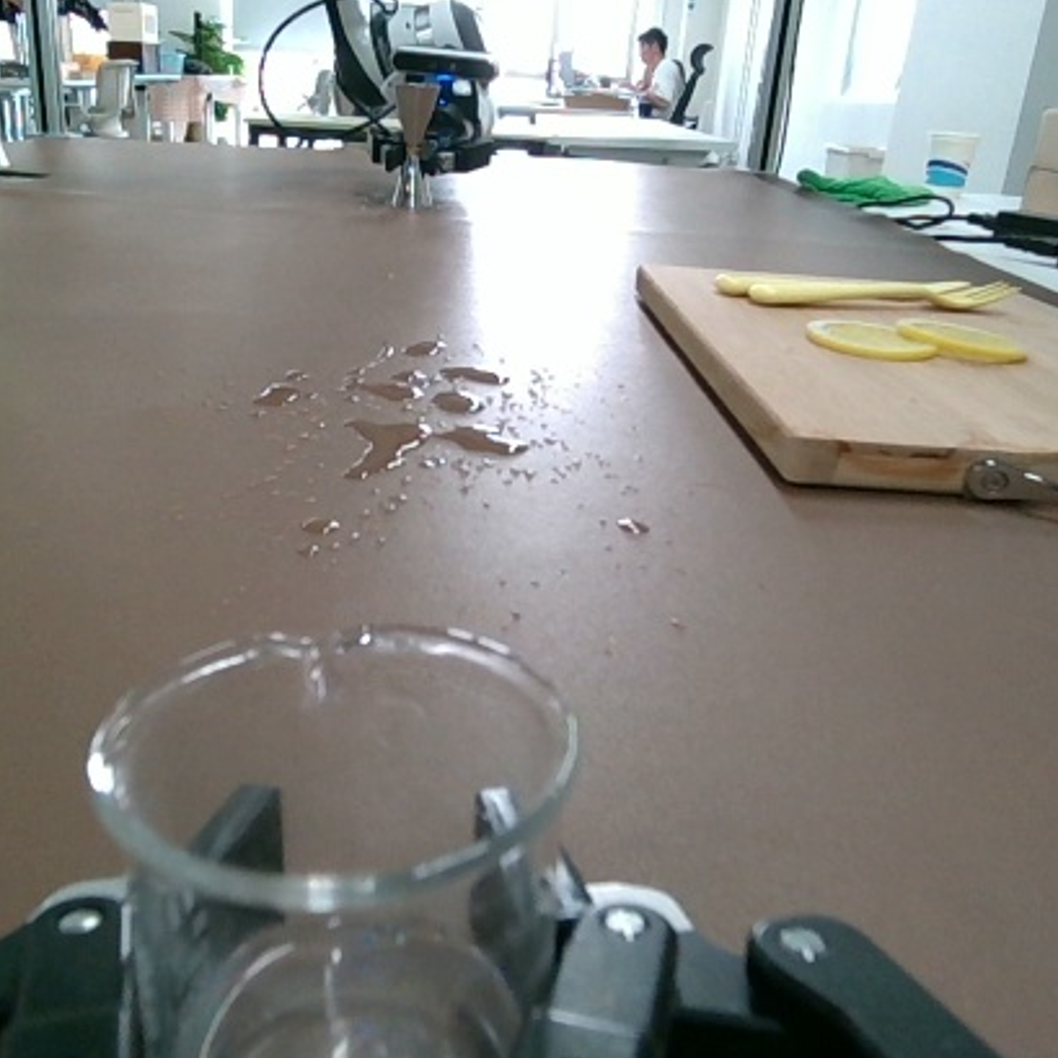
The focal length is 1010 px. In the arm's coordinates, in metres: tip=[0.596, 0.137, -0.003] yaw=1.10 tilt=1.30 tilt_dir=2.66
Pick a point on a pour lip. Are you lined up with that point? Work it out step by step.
Pour lip: pixel (314, 671)
Going straight down, the gripper lands at: (388, 836)
Error right in the image ≈ -0.012 m
Error up in the image ≈ -0.001 m
Image right, in the arm's axes = (cos(yaw), sin(yaw)) = (cos(1.10), sin(1.10)) = (0.454, 0.891)
Image up, in the arm's axes = (-sin(yaw), cos(yaw)) = (-0.891, 0.454)
Move = error right · image right + error up · image up = -0.012 · (0.454, 0.891) + (-0.001) · (-0.891, 0.454) = (-0.005, -0.011) m
Goal = tip + move = (0.596, 0.137) + (-0.005, -0.011) = (0.591, 0.126) m
Length of the move = √((-0.005)² + (-0.011)²) = 0.012 m
Lined up (within 0.02 m)? 0.012 < 0.02, so yes
